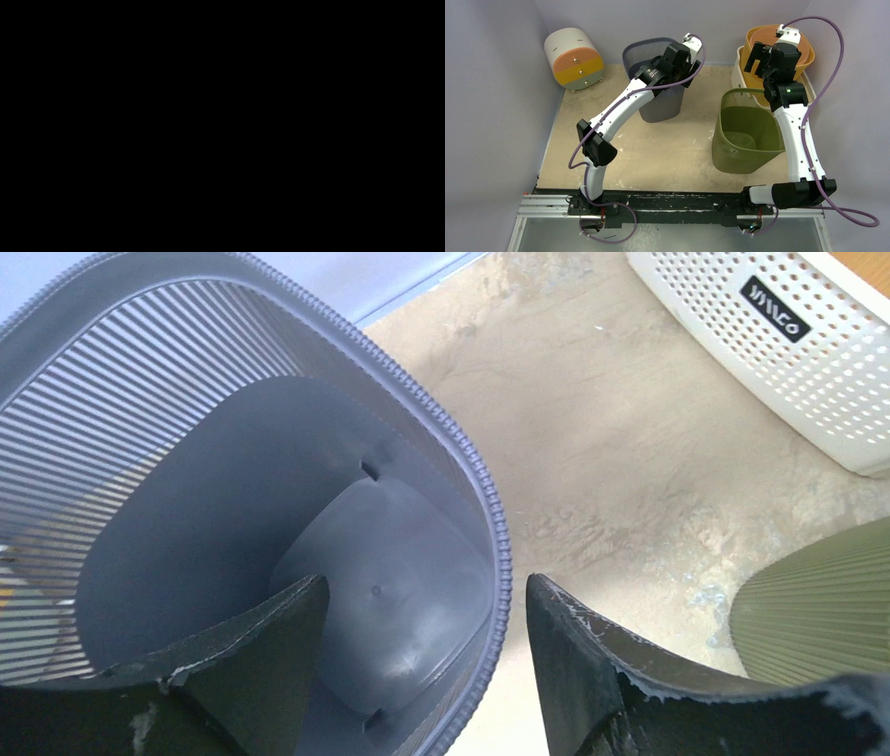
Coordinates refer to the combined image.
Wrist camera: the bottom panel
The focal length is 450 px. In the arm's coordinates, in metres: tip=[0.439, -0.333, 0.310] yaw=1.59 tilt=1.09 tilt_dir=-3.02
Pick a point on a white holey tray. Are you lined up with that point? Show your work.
White holey tray: pixel (756, 369)
Where the gripper would land if it went straight down: (498, 607)
Error right in the picture ≈ 0.233 m
Error up in the picture ≈ 0.202 m
Picture right, in the arm's axes = (cos(yaw), sin(yaw)) = (cos(1.59), sin(1.59)) = (-0.019, 1.000)
Picture up, in the arm's axes = (-sin(yaw), cos(yaw)) = (-1.000, -0.019)
Move = error right · picture right + error up · picture up = 0.233 · (-0.019, 1.000) + 0.202 · (-1.000, -0.019) = (-0.206, 0.229) m
Goal = tip + move = (0.439, -0.333) + (-0.206, 0.229) = (0.233, -0.104) m
Length of the move = √((-0.206)² + 0.229²) = 0.308 m
Lined up (within 0.02 m)? 0.308 ≥ 0.02, so no
